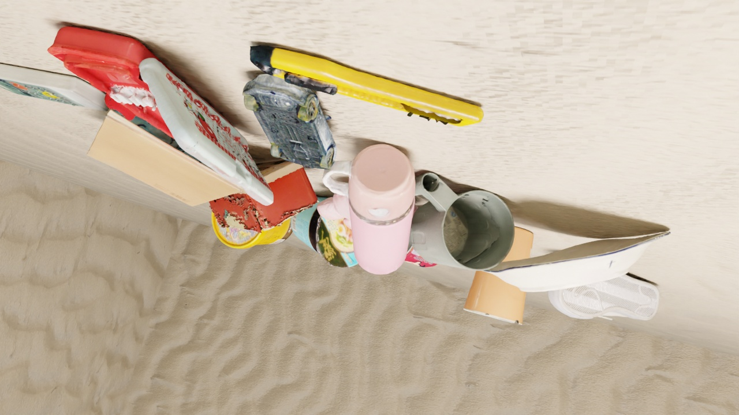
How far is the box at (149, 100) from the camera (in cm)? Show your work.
Edge pixels: (70, 27), (268, 205)
Real size ≈ 23.4 cm
Size in pixels = √((268 − 70)² + (205 − 27)²) = 266 px
Focal length ≈ 530 px
Depth = focal length × real size / size in pixels = 530 × 23.4 / 266 = 46.6 cm
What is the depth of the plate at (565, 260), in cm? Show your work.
Edge pixels: (489, 272), (668, 231)
Real size ≈ 19.5 cm
Size in pixels = √((668 − 489)² + (272 − 231)²) = 184 px
Depth = focal length × real size / size in pixels = 530 × 19.5 / 184 = 56.2 cm
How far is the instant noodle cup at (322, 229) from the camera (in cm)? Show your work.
Edge pixels: (304, 210), (356, 265)
Real size ≈ 12.2 cm
Size in pixels = √((356 − 304)² + (265 − 210)²) = 76 px
Depth = focal length × real size / size in pixels = 530 × 12.2 / 76 = 85.1 cm
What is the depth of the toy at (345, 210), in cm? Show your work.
Edge pixels: (318, 206), (412, 214)
Real size ≈ 12.6 cm
Size in pixels = √((412 − 318)² + (214 − 206)²) = 94 px
Depth = focal length × real size / size in pixels = 530 × 12.6 / 94 = 71.0 cm
